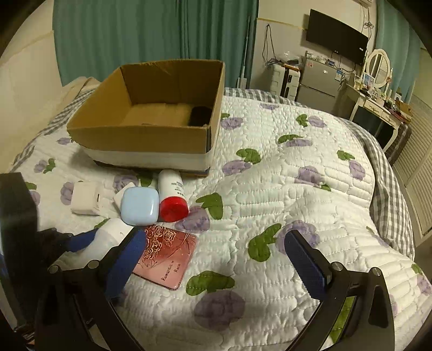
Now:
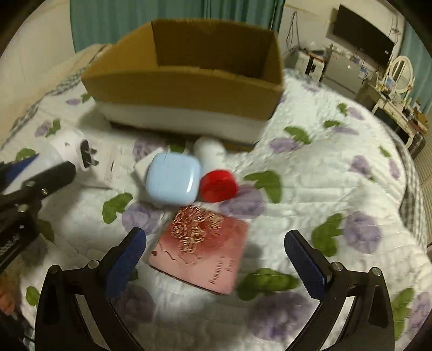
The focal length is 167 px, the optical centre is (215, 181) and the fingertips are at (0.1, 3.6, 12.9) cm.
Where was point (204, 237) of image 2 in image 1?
[160, 247]
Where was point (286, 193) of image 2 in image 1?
[227, 210]
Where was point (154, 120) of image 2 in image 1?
[125, 160]
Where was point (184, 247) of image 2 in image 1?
[147, 255]
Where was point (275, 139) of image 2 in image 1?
[228, 162]
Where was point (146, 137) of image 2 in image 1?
[123, 172]
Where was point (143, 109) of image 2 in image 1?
[116, 153]
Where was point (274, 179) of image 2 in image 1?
[218, 199]
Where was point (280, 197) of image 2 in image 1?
[222, 214]
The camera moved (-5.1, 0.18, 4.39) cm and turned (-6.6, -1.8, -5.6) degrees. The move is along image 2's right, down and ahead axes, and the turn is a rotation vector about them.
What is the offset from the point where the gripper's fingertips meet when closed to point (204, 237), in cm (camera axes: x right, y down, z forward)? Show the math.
Match in image 1: (160, 247)
Lens distortion: too large to triangulate
Depth: about 13.0 cm
Right of the camera = (x - centre x) * depth / focal length = (204 - 215) * 13.0 / 167 = -0.9 cm
Down from the camera = (y - centre y) * depth / focal length = (237 - 181) * 13.0 / 167 = 4.4 cm
Offset = (right, down, depth) - fingertips = (-0.9, 4.4, 13.0) - (0.1, 3.6, 12.9) = (-1.0, 0.8, 0.1) cm
Would closing now pinch that exact spot? yes
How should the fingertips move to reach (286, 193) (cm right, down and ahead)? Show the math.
Match in image 1: (227, 210)
Lens distortion: too large to triangulate
Depth: about 15.0 cm
Right of the camera: about 6.8 cm
Down from the camera: about 1.2 cm
Offset = (right, down, depth) - fingertips = (6.8, 1.2, 15.0) - (0.1, 3.6, 12.9) = (6.7, -2.4, 2.1) cm
Would closing now pinch that exact spot? no
